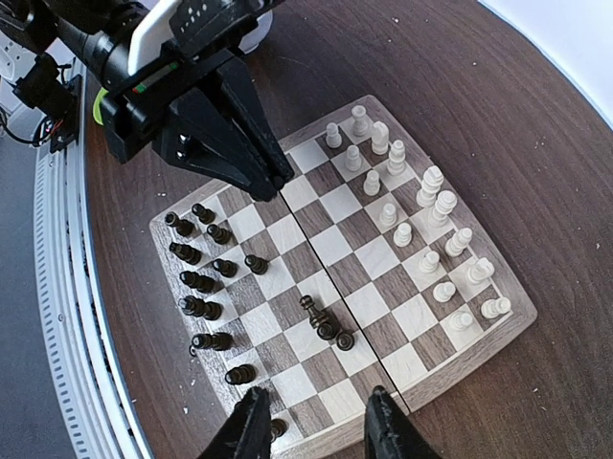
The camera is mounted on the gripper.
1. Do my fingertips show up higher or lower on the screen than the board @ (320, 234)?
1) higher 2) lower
2
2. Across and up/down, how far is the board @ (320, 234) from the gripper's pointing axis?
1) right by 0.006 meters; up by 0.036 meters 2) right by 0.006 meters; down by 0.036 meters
2
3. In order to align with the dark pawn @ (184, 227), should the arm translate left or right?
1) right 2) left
2
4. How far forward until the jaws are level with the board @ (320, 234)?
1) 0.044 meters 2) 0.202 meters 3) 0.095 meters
2
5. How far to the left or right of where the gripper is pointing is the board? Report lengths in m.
Right by 0.006 meters
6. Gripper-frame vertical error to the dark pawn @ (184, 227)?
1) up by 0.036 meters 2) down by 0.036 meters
2
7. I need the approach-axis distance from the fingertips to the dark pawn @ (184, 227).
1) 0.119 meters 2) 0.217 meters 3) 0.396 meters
2
